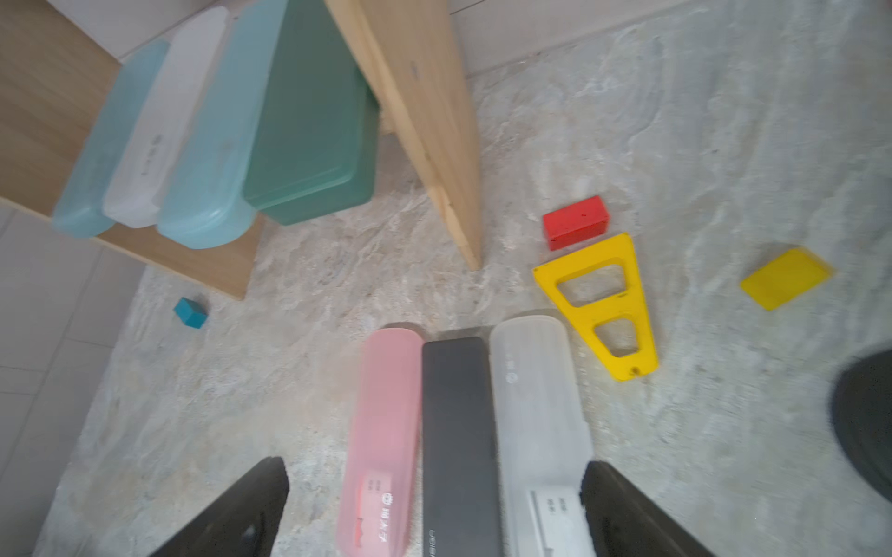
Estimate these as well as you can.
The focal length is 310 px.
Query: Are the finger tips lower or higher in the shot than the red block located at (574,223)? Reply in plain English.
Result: In the shot, the finger tips appear lower than the red block located at (574,223).
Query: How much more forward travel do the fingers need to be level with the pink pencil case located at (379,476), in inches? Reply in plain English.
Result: The remaining forward travel before the fingers are even with the pink pencil case located at (379,476) is 5.9 in.
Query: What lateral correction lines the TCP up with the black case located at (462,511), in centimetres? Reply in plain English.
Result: With respect to the gripper tips, the lateral displacement of the black case located at (462,511) is 2.6 cm to the right.
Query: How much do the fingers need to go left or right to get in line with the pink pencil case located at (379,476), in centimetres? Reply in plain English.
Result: Seen from the wrist camera, the pink pencil case located at (379,476) is offset from the fingertips by 5.6 cm to the left.
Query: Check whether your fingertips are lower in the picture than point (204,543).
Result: No.
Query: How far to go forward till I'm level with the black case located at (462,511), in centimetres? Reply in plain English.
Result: Along the tool axis, the black case located at (462,511) sits beyond the tool tip by 10.6 cm.
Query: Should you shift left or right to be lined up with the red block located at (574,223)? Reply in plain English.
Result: From the hand's current position, the red block located at (574,223) is to the right.
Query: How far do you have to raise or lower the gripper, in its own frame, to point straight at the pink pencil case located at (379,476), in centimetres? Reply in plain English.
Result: The gripper's vertical error to the pink pencil case located at (379,476), expressed in its own frame, is 21.4 cm down.
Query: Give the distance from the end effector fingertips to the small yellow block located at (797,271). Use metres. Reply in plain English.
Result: Right now, the small yellow block located at (797,271) is 0.334 m from the gripper tips.
